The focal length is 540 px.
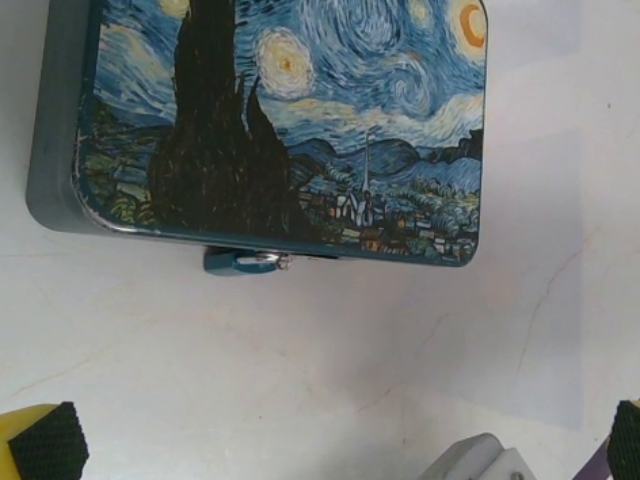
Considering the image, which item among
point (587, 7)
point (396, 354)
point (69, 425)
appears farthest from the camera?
point (587, 7)

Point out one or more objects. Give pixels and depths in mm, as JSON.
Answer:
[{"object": "tin", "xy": [292, 83], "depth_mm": 177}, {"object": "padlock", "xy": [244, 262], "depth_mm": 217}]

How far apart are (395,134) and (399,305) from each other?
0.447 ft

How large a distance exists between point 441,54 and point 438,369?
199mm

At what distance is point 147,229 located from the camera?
14.6 cm

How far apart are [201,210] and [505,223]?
0.947 feet

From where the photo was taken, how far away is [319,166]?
0.604 feet

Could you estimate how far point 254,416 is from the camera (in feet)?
0.829

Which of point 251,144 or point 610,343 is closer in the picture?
point 251,144

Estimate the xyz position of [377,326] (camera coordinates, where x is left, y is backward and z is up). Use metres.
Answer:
(-0.033, -0.305, -0.049)

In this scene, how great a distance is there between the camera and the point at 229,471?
24.4cm

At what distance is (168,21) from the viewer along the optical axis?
15.0cm

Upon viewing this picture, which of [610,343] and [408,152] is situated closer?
[408,152]

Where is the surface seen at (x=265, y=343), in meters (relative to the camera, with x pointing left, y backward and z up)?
(0.026, -0.257, -0.050)

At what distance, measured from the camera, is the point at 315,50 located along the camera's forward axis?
0.601 ft

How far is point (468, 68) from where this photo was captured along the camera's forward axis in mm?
237

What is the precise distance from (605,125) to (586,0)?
0.386 feet

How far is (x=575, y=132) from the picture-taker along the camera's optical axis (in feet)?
1.519
